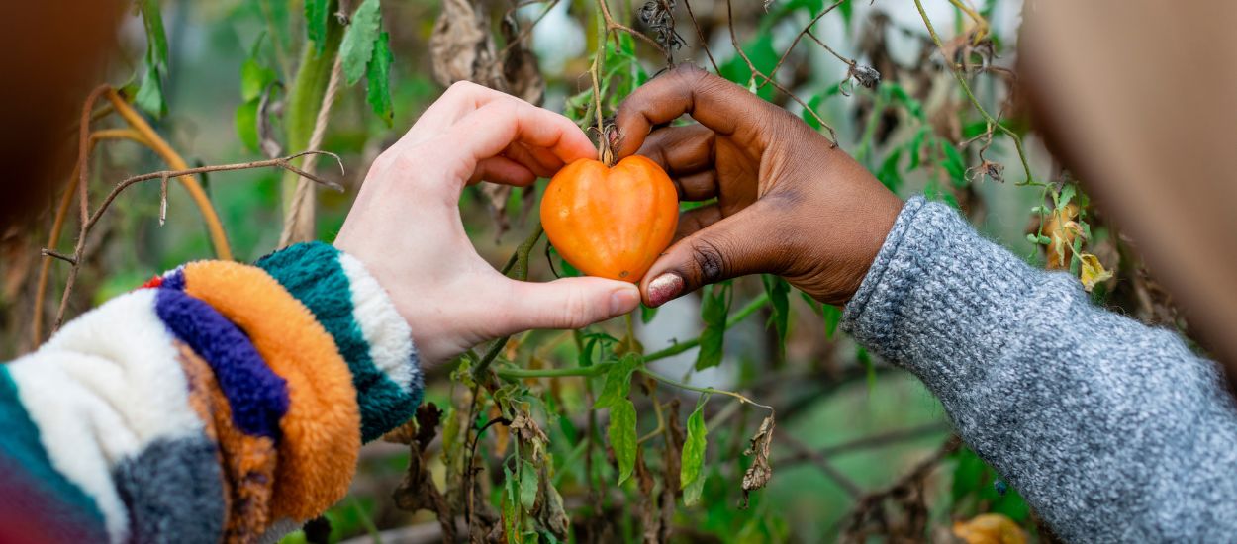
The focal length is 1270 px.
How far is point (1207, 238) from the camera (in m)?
0.427
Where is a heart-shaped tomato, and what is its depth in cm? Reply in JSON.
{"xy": [612, 216], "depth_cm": 60.3}
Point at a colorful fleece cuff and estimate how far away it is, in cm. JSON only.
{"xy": [305, 377], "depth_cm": 52.5}
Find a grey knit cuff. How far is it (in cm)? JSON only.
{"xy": [934, 291], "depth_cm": 62.4}
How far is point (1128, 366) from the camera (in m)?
0.576
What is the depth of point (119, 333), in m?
0.510
